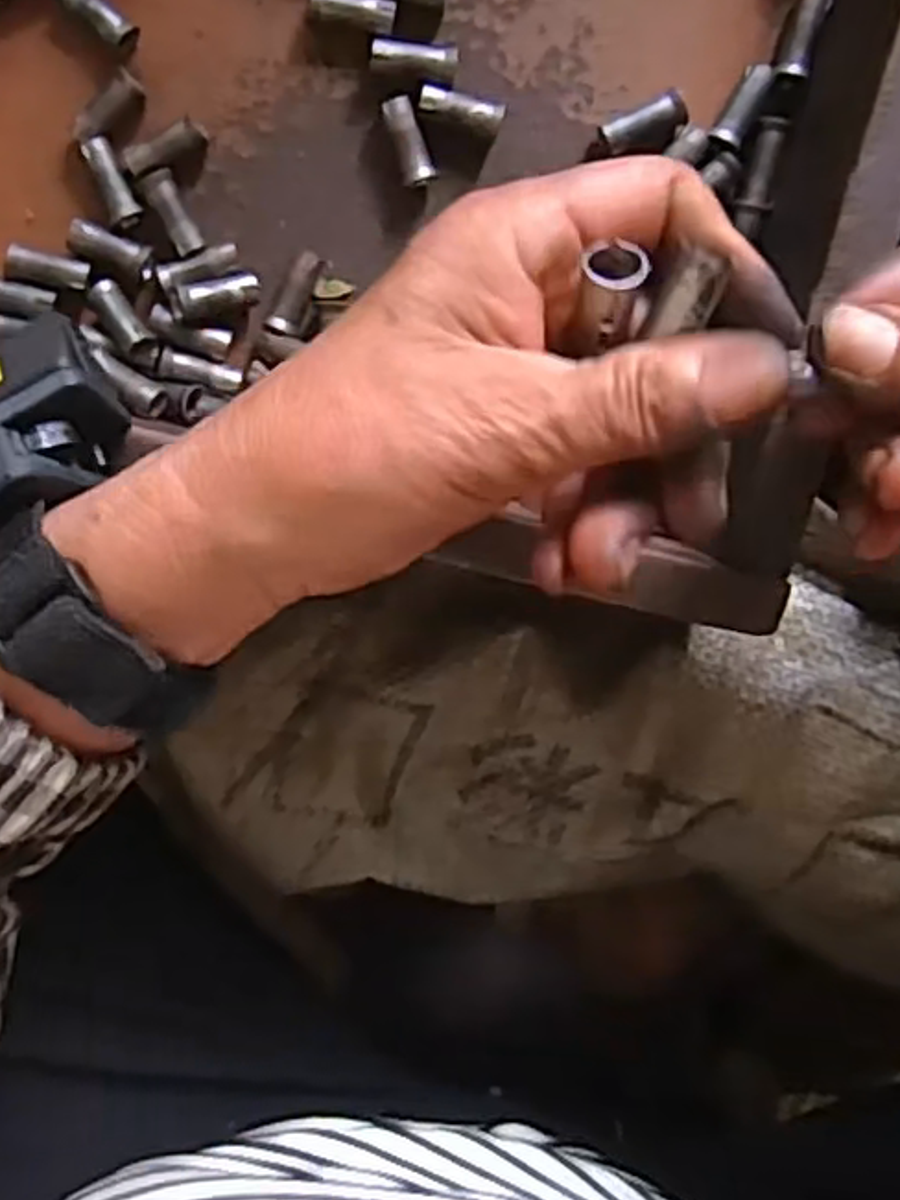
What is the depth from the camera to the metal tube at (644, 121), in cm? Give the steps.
Edge pixels: (588, 158), (688, 110)
Real size parallel to the image plane ≈ 3.2 cm
Apparent size = √((688 - 588)² + (158 - 110)²) = 111 px
Focal length ≈ 1060 px
Distance = focal length · real size / apparent size = 1060 · 3.2 / 111 = 30.6 cm
